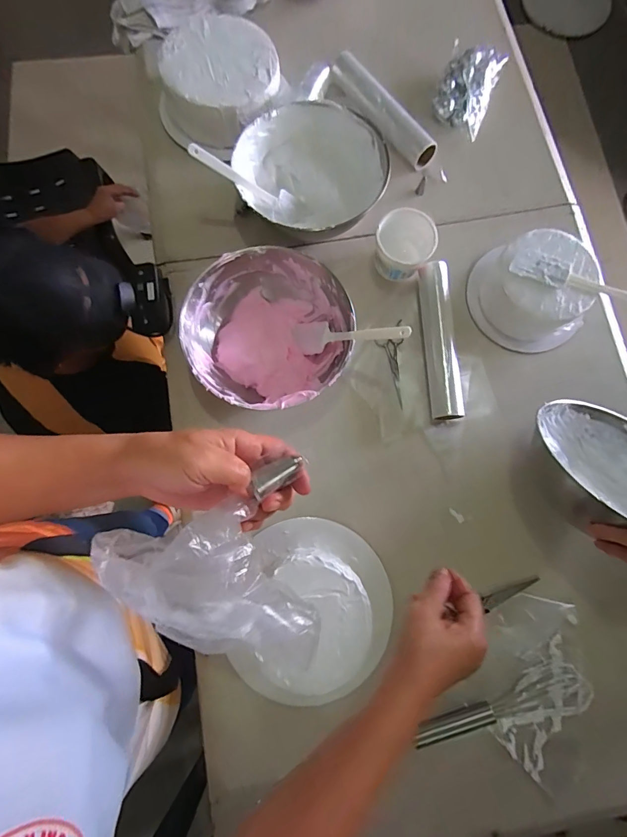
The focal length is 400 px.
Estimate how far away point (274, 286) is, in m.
0.55
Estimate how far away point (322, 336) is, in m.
0.55
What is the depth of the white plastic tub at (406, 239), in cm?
63.5
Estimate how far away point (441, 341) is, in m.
0.61
